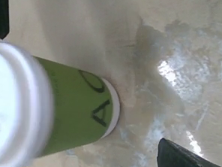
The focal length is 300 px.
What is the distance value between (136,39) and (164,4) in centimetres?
3.6

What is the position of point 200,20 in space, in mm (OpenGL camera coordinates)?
(67, 47, -237)

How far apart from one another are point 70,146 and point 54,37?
14.7 centimetres

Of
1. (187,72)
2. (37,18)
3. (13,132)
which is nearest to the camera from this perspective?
(13,132)

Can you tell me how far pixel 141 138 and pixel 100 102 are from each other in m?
0.051

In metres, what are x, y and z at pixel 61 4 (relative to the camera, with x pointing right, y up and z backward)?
(-0.053, 0.084, -0.319)

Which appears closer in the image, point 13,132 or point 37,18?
point 13,132

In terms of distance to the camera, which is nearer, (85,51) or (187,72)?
(187,72)

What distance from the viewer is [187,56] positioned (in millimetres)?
240

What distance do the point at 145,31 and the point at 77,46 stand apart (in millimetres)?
76

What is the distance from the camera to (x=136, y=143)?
26.0cm

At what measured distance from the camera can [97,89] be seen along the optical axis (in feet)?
0.792

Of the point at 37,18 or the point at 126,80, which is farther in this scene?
the point at 37,18

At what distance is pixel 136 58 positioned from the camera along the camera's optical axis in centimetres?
26.5

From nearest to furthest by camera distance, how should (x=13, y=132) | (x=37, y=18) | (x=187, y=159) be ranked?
(x=187, y=159) < (x=13, y=132) < (x=37, y=18)

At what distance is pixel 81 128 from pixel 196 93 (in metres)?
0.092

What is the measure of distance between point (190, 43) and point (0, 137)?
158mm

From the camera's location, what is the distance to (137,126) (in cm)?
26.0

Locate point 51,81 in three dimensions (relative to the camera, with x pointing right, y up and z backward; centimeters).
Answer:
(-3.8, 0.1, -18.7)

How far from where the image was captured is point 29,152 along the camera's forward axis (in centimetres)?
17.0

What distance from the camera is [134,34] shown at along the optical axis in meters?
0.268

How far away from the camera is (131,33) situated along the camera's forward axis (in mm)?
270
